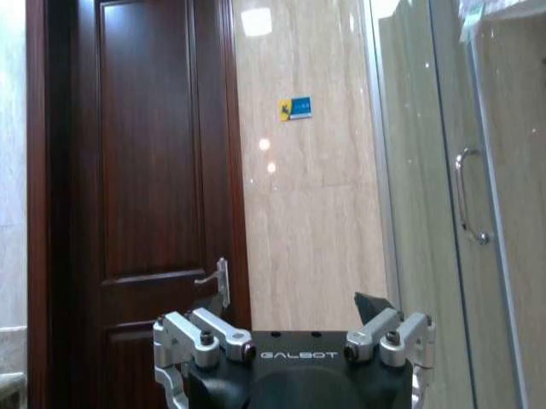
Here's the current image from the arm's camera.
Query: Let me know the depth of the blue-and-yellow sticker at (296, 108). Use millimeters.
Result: 1097
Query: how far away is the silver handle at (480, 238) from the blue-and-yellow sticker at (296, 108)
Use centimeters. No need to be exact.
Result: 71
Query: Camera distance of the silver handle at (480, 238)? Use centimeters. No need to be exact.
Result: 59
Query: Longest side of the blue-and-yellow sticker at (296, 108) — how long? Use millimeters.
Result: 120
